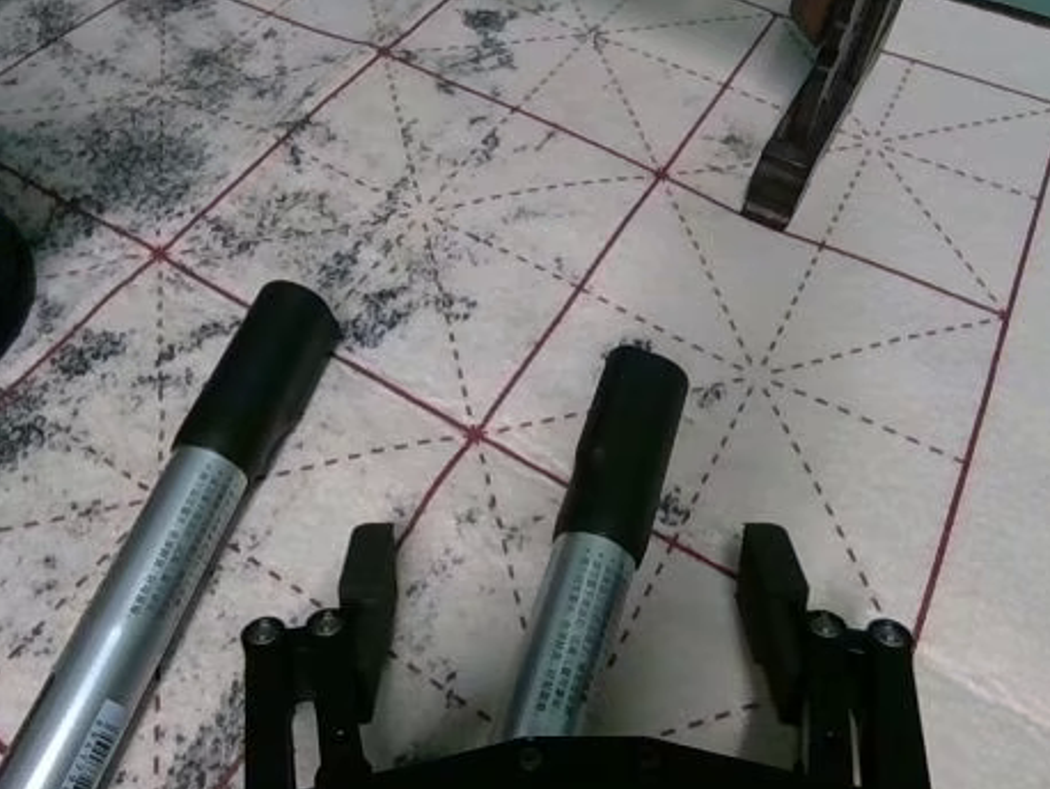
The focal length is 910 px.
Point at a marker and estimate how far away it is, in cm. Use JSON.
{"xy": [60, 760], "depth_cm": 15.2}
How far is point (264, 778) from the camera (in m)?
0.118
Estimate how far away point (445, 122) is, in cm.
27.7
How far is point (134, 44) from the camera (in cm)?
29.9
